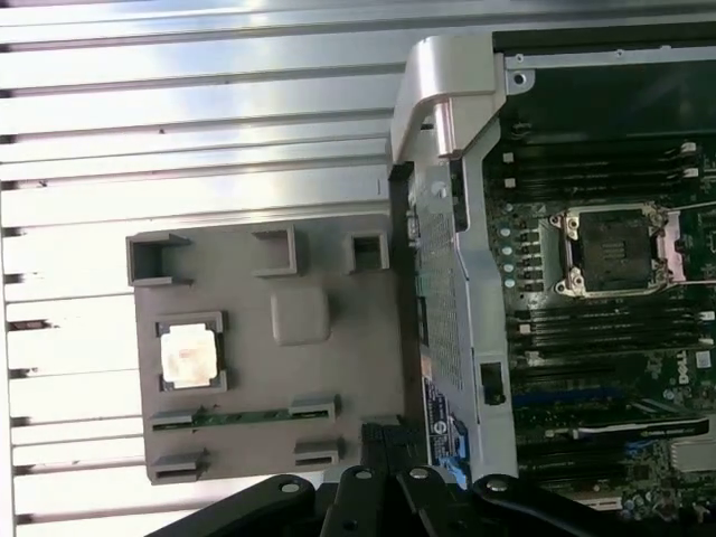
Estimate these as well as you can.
### Between the spot at (187, 470) and the long green memory stick at pixel (242, 416), how far is it?
About 5.5 centimetres.

### depth of the spot at (662, 92)
It's roughly 26.8 centimetres from the lens.

### Report the depth value at the empty cpu socket at pixel (616, 252).
Maybe 36.0 centimetres.

### Where along the depth axis is the long green memory stick at pixel (242, 416), counting from the camera?
Around 35.4 centimetres.

### The spot at (499, 109) and the spot at (187, 470): how much farther off is the second one?
The spot at (187, 470) is 12.3 centimetres farther back.

### distance camera the spot at (206, 238)
I'd say 36.6 centimetres.

### Let me check the distance from the empty cpu socket at pixel (616, 252) to the spot at (662, 92).
My estimate is 13.4 centimetres.

### Tell me the distance between the camera and the spot at (524, 463).
About 35.4 centimetres.

